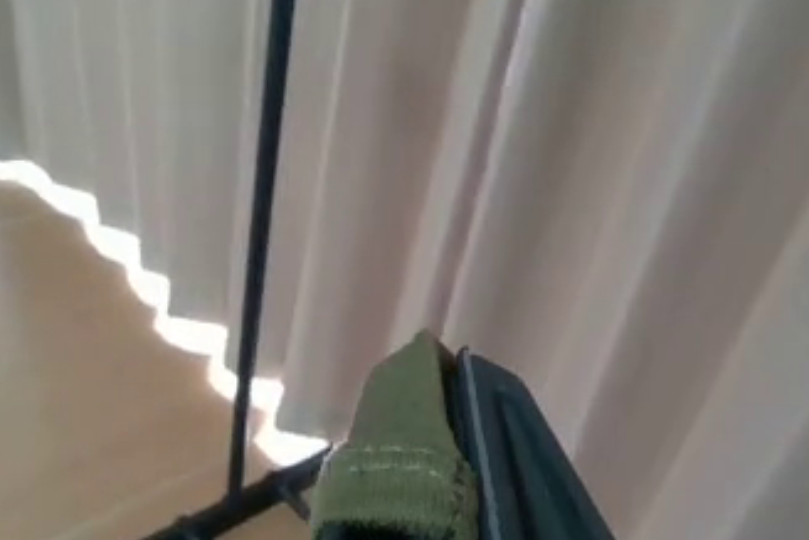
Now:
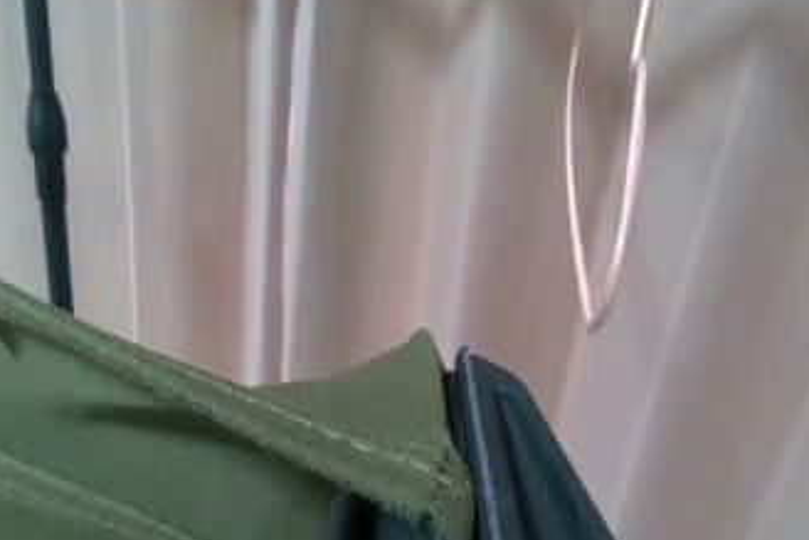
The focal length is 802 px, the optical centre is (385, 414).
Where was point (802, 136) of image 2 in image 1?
out of view
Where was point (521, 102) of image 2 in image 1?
out of view
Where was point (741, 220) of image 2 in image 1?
out of view
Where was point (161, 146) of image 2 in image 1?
out of view
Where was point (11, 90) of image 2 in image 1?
out of view
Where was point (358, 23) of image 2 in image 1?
out of view
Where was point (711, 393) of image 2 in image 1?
out of view
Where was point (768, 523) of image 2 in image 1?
out of view
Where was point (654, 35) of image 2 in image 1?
out of view
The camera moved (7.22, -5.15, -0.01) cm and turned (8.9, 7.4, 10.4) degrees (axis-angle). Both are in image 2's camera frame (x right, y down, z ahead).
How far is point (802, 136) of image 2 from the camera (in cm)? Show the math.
Match in image 1: out of view, so can't triangulate
Depth ≈ 51.2 cm
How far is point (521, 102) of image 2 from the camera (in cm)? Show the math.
Match in image 1: out of view, so can't triangulate
Depth ≈ 58.1 cm
